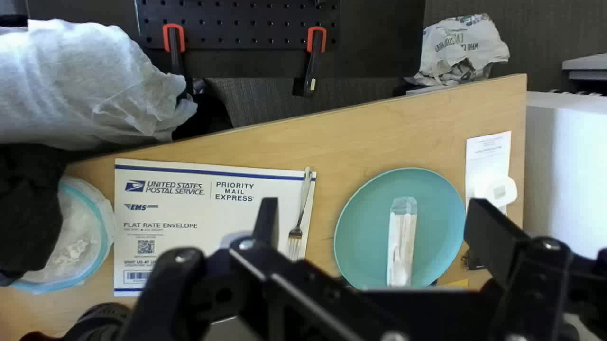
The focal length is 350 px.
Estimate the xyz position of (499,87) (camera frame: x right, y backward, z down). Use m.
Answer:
(0.378, -0.680, -0.164)

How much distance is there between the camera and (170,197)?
0.596 m

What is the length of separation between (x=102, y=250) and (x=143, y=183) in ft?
0.394

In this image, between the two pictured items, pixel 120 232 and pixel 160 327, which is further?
pixel 120 232

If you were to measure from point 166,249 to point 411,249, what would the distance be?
0.477m

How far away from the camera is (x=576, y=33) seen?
1576 mm

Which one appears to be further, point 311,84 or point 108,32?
point 311,84

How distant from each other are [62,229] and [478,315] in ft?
1.889

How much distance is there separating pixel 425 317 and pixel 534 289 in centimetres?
2.8

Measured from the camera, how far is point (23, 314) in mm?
602

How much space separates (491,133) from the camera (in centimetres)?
70.2

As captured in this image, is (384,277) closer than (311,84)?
No

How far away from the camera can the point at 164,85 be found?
1.552 ft

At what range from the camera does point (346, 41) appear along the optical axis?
573 mm

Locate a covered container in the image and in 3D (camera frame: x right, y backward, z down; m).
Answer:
(76, 236), at (-0.337, -0.510, 0.096)

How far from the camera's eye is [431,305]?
0.090 metres

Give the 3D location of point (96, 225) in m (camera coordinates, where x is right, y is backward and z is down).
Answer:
(-0.316, -0.525, 0.082)

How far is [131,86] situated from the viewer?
0.435 metres
